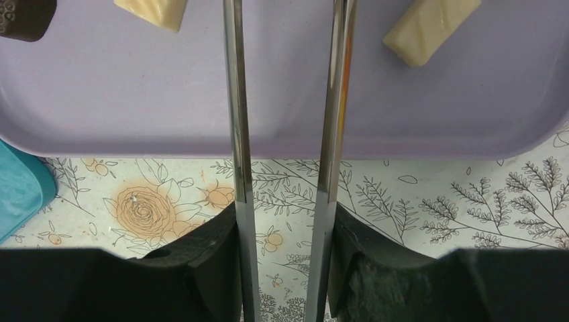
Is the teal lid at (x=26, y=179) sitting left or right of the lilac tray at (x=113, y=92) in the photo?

left

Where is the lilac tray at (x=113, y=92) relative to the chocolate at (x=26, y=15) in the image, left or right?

right

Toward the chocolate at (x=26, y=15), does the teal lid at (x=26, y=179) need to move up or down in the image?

up

